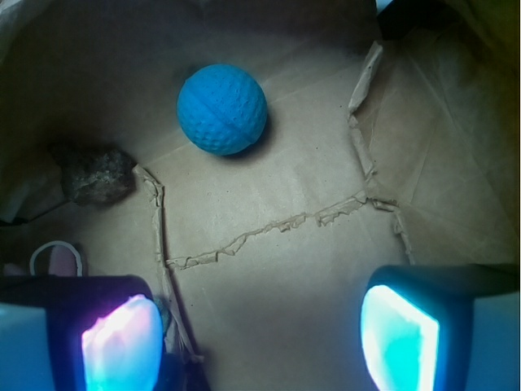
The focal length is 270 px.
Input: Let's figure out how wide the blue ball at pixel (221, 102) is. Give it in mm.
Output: About 39 mm, judging by the image.
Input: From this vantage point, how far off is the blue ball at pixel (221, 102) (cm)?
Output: It's about 11.1 cm away.
